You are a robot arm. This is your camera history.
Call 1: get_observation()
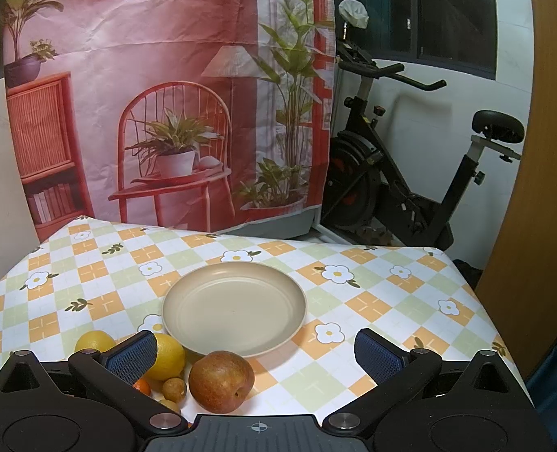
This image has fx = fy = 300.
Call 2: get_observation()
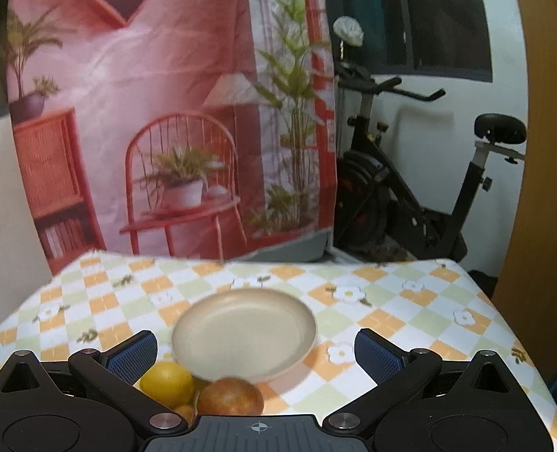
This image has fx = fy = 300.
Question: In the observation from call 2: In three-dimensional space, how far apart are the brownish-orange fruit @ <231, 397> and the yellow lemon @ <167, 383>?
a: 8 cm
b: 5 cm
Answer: a

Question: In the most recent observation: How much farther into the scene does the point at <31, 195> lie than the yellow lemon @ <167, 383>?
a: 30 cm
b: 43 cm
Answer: b

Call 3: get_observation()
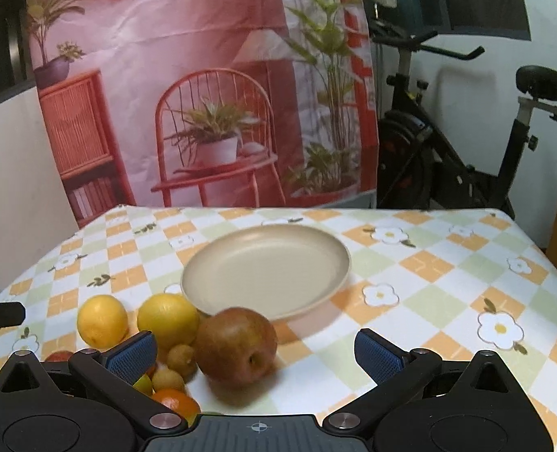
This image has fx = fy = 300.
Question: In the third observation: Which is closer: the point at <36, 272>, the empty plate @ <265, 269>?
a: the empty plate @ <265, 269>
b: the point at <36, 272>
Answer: a

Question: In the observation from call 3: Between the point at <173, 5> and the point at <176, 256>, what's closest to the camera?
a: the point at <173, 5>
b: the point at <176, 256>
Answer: b

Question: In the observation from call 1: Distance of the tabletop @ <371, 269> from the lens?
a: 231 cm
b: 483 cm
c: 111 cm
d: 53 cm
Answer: d

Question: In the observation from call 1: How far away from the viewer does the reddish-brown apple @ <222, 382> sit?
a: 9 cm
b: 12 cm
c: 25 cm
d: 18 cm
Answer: c

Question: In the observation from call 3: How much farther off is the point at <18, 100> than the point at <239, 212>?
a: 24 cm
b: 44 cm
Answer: a

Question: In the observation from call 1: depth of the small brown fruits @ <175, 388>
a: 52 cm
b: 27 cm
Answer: b

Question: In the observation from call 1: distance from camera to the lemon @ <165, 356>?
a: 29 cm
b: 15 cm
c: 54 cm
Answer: a

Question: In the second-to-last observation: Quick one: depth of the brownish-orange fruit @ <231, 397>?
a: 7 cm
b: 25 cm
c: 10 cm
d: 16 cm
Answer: b

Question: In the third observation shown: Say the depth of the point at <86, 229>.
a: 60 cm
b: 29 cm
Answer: a

